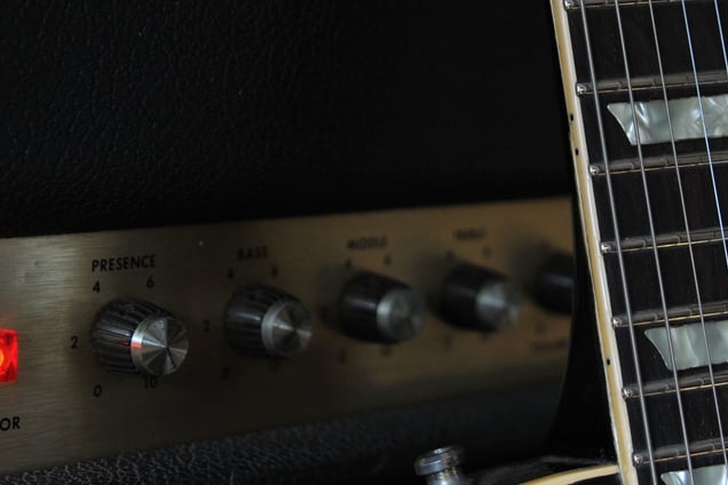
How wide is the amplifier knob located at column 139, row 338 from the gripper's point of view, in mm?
19 millimetres
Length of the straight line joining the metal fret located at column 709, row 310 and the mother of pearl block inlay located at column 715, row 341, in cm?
0.8 centimetres
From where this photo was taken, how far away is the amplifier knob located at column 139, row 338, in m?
0.446 metres
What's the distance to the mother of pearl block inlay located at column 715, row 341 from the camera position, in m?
0.454 metres
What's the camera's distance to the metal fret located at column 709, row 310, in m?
0.453 metres
